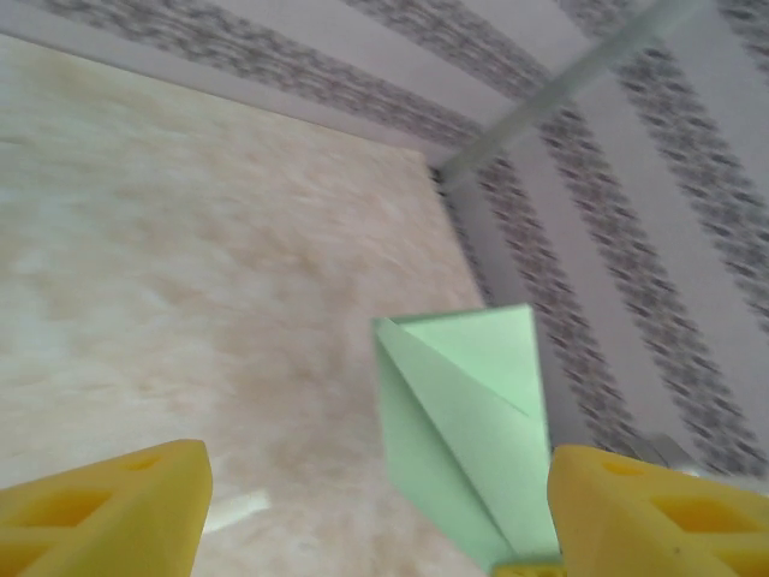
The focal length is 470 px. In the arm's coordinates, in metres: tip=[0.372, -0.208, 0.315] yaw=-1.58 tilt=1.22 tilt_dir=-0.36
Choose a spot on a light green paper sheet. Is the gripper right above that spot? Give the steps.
Light green paper sheet: pixel (460, 385)
Where the gripper would land: (22, 571)
Offset right in the picture ≈ 0.109 m
Offset up in the picture ≈ 0.072 m
Picture right, in the arm's axes = (cos(yaw), sin(yaw)) = (cos(-1.58), sin(-1.58)) = (-0.009, -1.000)
Picture up, in the arm's axes = (-sin(yaw), cos(yaw)) = (1.000, -0.009)
Move = offset right × picture right + offset up × picture up = 0.109 × (-0.009, -1.000) + 0.072 × (1.000, -0.009) = (0.071, -0.110) m
New position = tip + move = (0.372, -0.208) + (0.071, -0.110) = (0.443, -0.318) m
Distance to move = √(0.071² + (-0.110)²) = 0.131 m
Lined up (within 0.02 m)? 0.131 ≥ 0.02, so no
